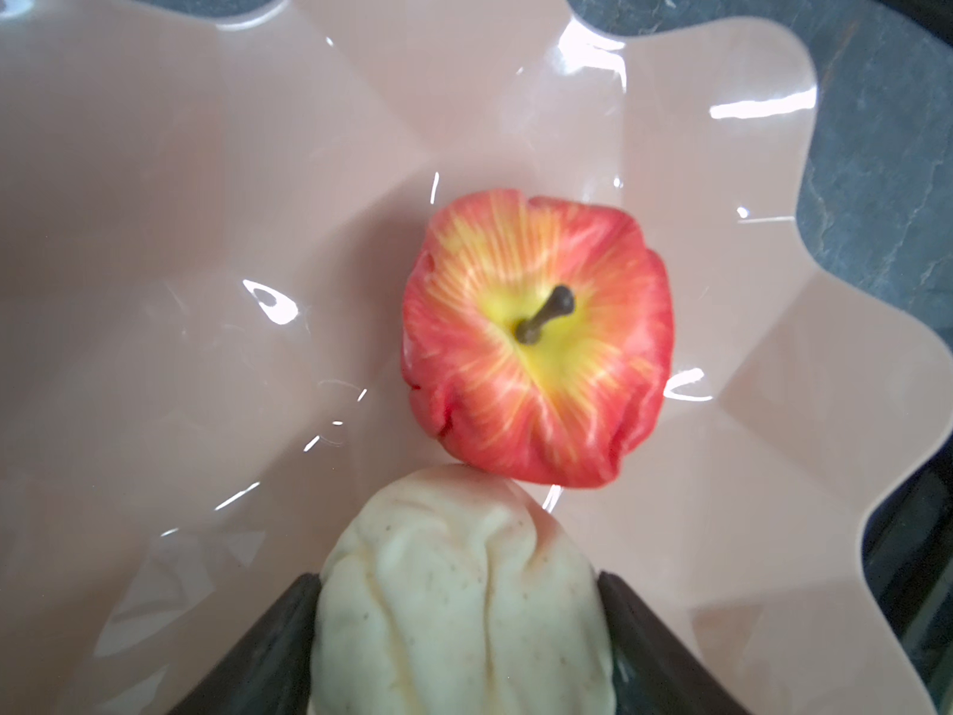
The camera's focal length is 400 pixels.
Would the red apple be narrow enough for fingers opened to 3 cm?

No.

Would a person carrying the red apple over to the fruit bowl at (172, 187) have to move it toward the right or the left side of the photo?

Left.

